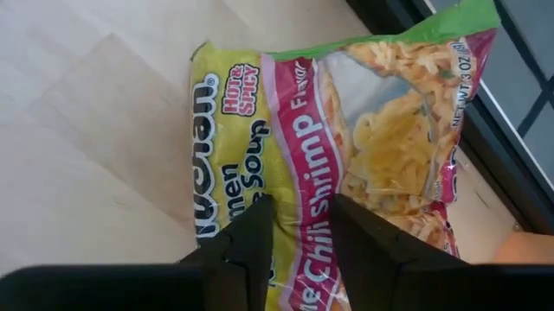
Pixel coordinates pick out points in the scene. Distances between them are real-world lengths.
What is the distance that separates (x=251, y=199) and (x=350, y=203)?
0.04 m

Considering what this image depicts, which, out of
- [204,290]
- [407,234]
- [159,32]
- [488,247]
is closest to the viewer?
[204,290]

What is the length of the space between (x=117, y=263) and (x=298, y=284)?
7.7 centimetres

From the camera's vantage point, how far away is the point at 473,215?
18.7 centimetres

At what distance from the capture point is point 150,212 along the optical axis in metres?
0.12

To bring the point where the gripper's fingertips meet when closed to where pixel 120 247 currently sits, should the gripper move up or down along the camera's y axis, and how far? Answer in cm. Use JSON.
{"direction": "down", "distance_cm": 1.9}

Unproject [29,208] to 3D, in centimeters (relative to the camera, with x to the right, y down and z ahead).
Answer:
(-9.6, 2.0, 10.7)

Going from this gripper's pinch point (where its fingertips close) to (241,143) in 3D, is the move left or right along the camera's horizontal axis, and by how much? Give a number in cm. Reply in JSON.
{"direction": "left", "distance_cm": 2.3}

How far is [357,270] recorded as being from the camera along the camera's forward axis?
0.08 metres

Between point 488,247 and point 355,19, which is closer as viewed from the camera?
point 355,19

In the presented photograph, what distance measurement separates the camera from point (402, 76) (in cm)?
10.1

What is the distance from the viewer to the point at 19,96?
0.343 feet

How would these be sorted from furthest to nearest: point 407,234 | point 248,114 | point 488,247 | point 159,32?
point 488,247 → point 159,32 → point 248,114 → point 407,234

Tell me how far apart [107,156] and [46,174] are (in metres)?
0.02

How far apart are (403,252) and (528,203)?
19.3 cm

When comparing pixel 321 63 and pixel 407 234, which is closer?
pixel 407 234

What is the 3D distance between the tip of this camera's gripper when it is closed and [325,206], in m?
0.01

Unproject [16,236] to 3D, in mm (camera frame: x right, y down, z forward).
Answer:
(-100, 30, 106)

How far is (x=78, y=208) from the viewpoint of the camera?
112 millimetres

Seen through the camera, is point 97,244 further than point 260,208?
Yes

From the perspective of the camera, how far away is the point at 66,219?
11.1 cm

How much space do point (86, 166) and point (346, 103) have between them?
106mm

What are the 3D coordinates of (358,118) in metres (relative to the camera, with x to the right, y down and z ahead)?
(0.029, -0.014, 0.102)

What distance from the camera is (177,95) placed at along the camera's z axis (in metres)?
0.12

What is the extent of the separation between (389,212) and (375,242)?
46mm

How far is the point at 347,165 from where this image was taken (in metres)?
0.10

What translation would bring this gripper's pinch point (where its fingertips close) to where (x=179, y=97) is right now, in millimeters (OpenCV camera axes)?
(-54, -46, 14)
